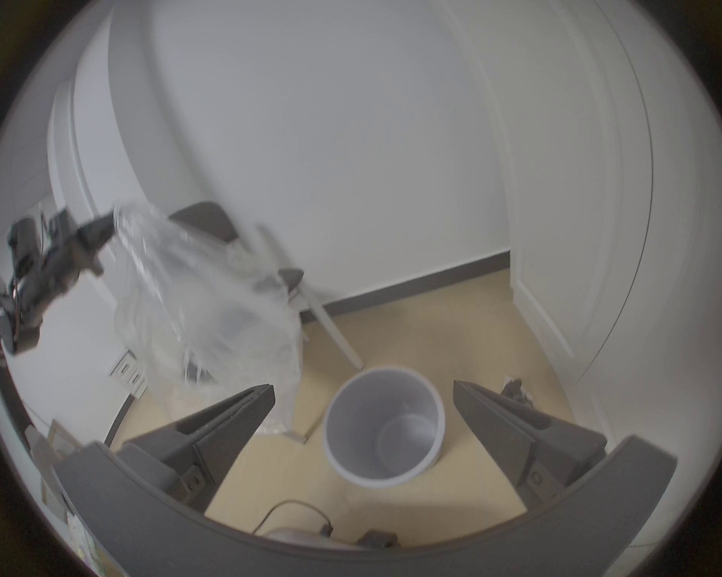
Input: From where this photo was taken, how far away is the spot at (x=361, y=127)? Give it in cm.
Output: 52.5 centimeters
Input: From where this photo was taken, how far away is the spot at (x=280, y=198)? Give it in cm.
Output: 69.6 centimeters
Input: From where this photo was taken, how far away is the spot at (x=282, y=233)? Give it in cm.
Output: 78.6 centimeters
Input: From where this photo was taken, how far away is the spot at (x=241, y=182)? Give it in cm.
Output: 66.1 centimeters
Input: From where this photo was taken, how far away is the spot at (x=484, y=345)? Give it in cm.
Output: 55.1 centimeters
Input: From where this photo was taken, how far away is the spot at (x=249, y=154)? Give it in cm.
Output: 59.4 centimeters
